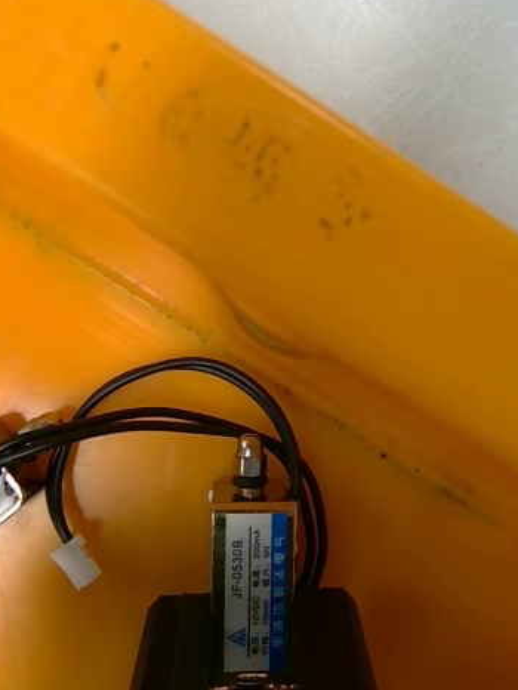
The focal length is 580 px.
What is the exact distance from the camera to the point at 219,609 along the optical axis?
0.306ft

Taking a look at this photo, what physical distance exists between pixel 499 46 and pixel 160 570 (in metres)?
0.12

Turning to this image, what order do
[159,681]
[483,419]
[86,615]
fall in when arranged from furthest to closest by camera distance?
[86,615]
[159,681]
[483,419]

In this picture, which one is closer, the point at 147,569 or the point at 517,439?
the point at 517,439

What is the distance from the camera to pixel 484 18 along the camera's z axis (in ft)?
0.38

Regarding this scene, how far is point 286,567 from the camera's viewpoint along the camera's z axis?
0.309 ft

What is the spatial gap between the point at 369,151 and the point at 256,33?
3.27 inches

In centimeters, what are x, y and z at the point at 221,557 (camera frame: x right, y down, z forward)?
(-0.6, 3.4, 9.4)

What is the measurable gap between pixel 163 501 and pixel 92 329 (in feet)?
0.11

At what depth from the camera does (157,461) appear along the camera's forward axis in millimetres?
108

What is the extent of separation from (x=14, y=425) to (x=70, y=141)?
0.08 m

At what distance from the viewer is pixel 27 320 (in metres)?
0.11

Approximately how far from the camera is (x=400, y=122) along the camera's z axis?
114mm

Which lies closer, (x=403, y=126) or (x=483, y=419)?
(x=483, y=419)

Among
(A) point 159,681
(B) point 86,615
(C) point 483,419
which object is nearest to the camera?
(C) point 483,419

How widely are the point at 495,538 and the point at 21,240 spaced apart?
106mm

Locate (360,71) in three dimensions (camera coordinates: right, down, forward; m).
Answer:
(0.020, -0.054, 0.113)

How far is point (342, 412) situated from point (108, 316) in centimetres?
4.7

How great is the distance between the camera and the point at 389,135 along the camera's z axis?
11.3cm

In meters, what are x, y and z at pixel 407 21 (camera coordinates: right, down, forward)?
(0.030, -0.064, 0.114)

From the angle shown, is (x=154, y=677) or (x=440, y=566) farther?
(x=440, y=566)

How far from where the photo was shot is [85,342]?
0.11m

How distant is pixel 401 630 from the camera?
0.11 m
